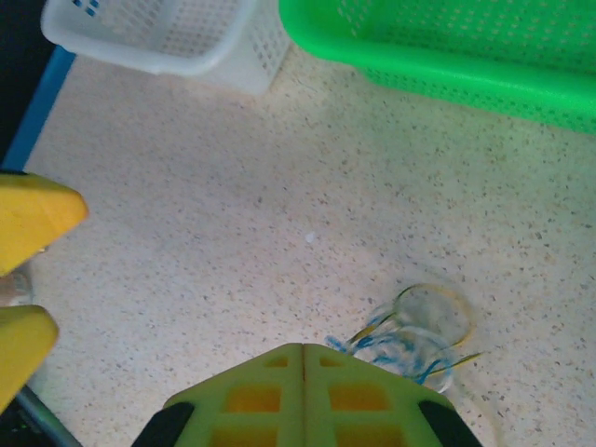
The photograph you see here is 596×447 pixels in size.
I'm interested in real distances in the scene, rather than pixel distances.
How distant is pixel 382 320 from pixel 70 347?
345 millimetres

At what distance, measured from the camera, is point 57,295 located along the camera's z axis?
1.396ft

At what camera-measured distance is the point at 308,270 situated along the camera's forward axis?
305 mm

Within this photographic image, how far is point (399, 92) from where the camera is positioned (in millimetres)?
305

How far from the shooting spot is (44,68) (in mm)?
563

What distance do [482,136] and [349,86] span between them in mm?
123

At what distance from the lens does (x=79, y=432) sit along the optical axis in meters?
0.366

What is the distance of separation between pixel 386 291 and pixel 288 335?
8.9cm

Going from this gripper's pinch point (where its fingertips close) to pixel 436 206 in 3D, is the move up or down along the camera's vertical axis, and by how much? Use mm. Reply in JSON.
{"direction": "up", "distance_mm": 50}

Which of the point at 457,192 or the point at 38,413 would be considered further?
the point at 38,413

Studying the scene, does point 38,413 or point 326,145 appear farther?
point 38,413

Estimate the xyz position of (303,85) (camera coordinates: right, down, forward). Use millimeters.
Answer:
(4, -136, 347)

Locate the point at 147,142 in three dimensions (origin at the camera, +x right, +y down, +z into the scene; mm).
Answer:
(-175, -98, 419)

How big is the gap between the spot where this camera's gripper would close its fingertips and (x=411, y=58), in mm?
181

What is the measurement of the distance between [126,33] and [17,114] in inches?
10.82

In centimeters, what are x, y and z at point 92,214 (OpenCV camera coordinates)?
(-24.6, -1.5, 43.0)

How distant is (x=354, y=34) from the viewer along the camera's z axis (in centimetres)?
30.9

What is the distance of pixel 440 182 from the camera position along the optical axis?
27.7 cm

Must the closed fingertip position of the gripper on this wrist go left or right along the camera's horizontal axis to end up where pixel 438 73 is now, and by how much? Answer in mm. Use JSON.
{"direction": "right", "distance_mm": 74}

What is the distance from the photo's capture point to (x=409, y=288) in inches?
10.60

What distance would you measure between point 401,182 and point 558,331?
0.145 m

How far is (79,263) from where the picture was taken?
0.422 metres

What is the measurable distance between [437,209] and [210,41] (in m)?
0.307

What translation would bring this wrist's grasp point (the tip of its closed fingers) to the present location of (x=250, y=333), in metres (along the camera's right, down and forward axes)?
(-0.044, 0.057, 0.221)

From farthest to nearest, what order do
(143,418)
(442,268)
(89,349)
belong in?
1. (89,349)
2. (143,418)
3. (442,268)

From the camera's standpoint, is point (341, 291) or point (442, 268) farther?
point (341, 291)

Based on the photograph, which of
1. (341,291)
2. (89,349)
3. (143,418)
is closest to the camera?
(341,291)
